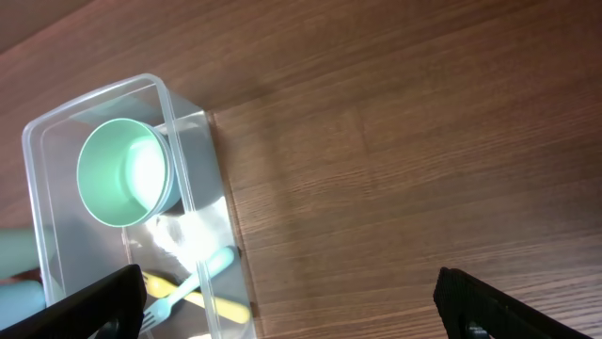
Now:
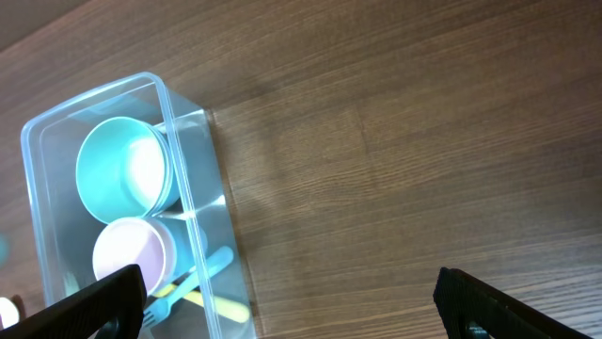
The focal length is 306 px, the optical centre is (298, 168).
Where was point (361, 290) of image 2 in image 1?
[362, 291]
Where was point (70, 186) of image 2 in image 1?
[71, 187]
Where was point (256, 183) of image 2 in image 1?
[256, 184]
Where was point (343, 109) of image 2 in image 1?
[344, 111]
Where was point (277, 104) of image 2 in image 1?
[277, 105]
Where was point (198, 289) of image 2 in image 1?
[198, 290]
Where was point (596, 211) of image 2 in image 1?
[596, 212]
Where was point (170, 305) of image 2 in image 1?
[170, 306]
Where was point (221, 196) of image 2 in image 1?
[222, 197]
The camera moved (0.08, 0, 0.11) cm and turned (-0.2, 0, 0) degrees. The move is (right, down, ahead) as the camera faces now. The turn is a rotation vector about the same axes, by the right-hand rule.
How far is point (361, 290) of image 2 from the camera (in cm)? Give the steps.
In image 1: (362, 291)
Lens distortion: small
Without the rotation = (362, 291) rotated by (0.2, 0, 0) degrees = (362, 290)
Shift in x = 362 - 361 = 1 px, too small to triangulate
Depth by eye ~ 32.4 cm
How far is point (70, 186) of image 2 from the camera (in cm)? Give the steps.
In image 1: (71, 187)
Lens distortion: small
Without the rotation = (71, 187) rotated by (0.2, 0, 0) degrees = (71, 186)
Shift in x = 71 - 70 = 1 px, too small to triangulate
Depth by eye ~ 35.0 cm
